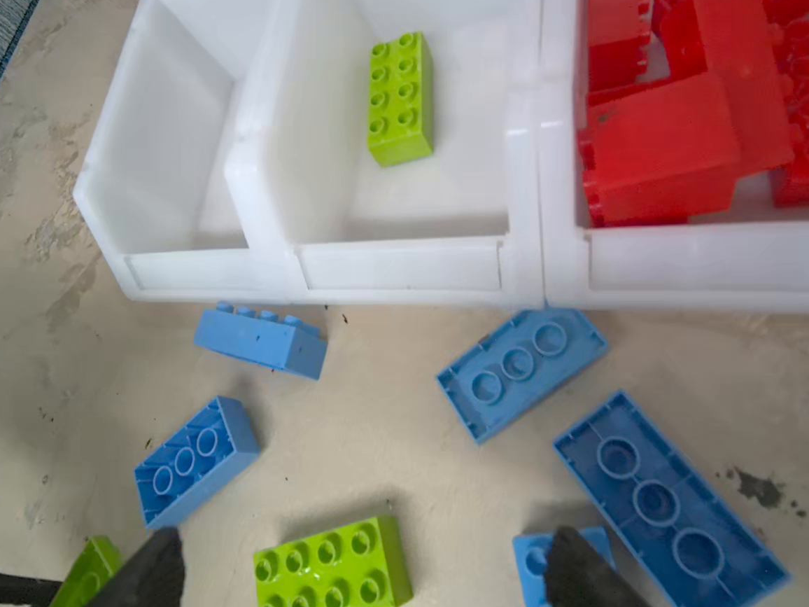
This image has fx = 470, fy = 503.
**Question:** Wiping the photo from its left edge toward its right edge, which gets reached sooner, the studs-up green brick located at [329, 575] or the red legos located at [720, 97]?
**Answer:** the studs-up green brick

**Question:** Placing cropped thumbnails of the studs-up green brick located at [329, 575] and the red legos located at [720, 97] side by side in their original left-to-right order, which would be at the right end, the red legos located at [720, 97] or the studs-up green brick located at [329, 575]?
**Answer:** the red legos

